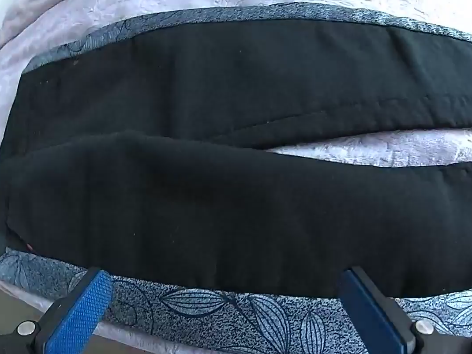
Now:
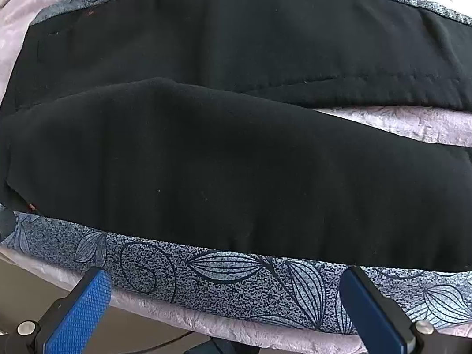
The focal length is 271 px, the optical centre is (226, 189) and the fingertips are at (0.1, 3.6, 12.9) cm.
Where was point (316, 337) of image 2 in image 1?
out of view
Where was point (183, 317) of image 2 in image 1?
[164, 348]
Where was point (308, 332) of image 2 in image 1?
out of view
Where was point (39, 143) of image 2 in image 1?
[33, 188]
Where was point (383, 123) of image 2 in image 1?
[348, 154]
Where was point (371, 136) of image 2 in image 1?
[329, 172]
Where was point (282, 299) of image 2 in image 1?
[247, 331]
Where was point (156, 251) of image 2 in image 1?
[134, 288]
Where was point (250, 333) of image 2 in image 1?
out of view
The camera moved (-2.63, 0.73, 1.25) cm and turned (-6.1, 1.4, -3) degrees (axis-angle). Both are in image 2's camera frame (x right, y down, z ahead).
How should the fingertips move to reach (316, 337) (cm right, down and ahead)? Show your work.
In image 1: out of view, so can't triangulate
Estimated depth ~ 14.6 cm
Right of the camera ~ 5.7 cm
Down from the camera ~ 9.3 cm
Offset = (right, down, depth) - fingertips = (5.7, 9.3, 14.6) - (0.1, 3.6, 12.9) = (5.6, 5.7, 1.7) cm
Between the fingers? no
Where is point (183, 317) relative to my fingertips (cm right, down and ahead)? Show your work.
In image 1: (164, 348)
Lens distortion: too large to triangulate
Estimated depth ~ 16.8 cm
Right of the camera ~ -2.9 cm
Down from the camera ~ 8.7 cm
Offset = (right, down, depth) - fingertips = (-2.9, 8.7, 16.8) - (0.1, 3.6, 12.9) = (-3.0, 5.1, 3.9) cm
Between the fingers? no
